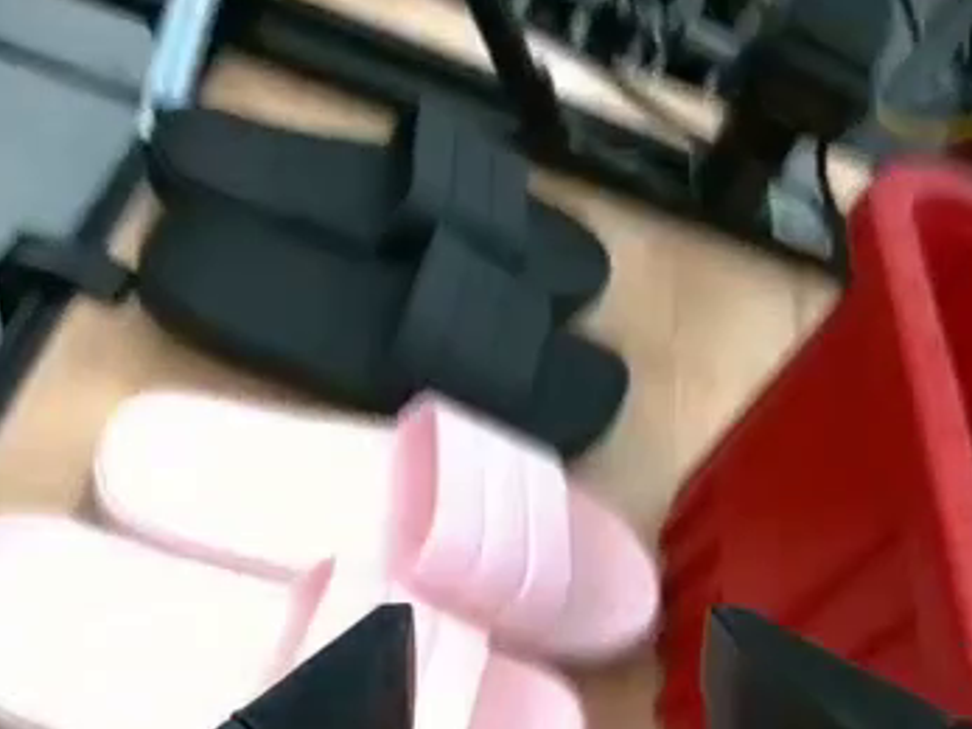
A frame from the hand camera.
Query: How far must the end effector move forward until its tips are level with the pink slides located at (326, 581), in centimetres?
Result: The fingertips would draw even with the pink slides located at (326, 581) after a forward move of 22.7 cm.
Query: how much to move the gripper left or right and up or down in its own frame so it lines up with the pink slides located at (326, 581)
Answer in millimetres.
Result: In the gripper's own frame, pointing the fingers straight at the pink slides located at (326, 581) calls for a shift of 68 mm left and 108 mm down.
